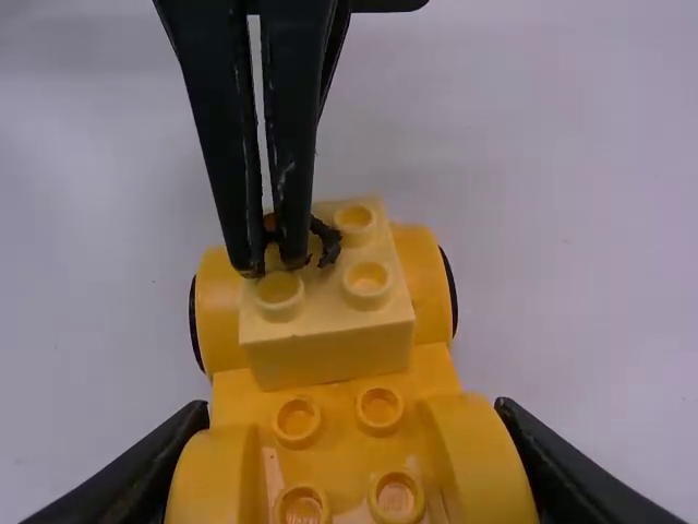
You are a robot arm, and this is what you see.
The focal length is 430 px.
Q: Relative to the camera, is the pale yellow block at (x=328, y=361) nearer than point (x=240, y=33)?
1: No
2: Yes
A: 1: No
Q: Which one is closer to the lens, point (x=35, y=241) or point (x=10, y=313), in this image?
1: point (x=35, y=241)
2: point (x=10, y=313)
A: 2: point (x=10, y=313)
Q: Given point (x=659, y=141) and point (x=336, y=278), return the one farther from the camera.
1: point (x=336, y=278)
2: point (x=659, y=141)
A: 2: point (x=659, y=141)
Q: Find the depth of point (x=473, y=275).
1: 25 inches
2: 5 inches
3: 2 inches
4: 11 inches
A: 2: 5 inches
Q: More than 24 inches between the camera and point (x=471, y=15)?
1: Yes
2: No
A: 2: No
